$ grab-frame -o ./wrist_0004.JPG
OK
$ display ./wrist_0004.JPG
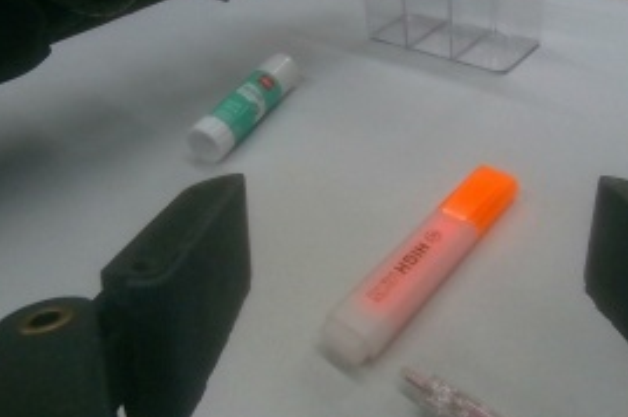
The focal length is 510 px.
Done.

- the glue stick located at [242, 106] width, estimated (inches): 1.0
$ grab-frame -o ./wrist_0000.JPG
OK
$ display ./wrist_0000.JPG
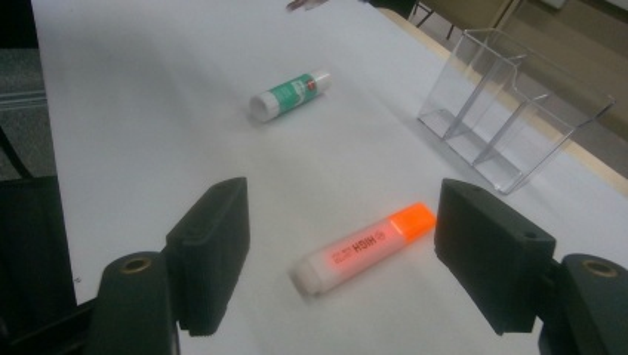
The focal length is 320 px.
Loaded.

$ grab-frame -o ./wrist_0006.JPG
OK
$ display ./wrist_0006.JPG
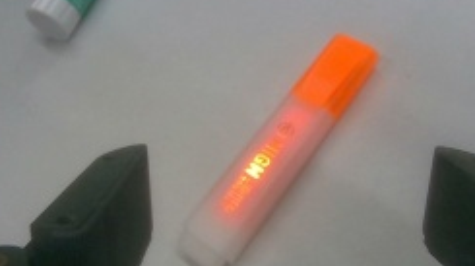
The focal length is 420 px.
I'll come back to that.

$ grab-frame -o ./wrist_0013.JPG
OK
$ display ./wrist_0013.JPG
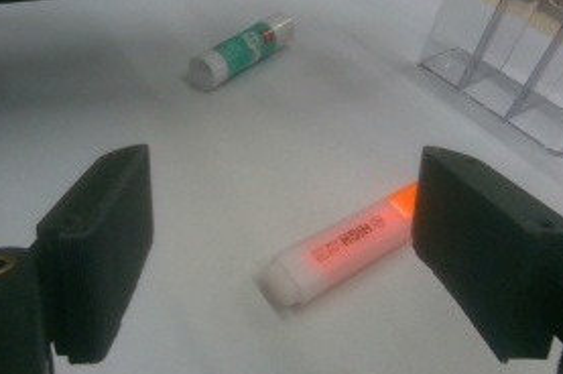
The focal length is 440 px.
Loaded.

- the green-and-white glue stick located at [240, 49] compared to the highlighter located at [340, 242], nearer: highlighter
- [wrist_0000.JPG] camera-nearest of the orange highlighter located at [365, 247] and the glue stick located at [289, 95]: orange highlighter
